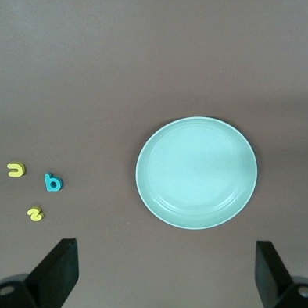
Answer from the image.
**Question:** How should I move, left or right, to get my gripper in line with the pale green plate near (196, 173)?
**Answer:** Right.

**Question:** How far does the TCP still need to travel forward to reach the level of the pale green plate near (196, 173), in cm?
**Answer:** 34.9 centimeters.

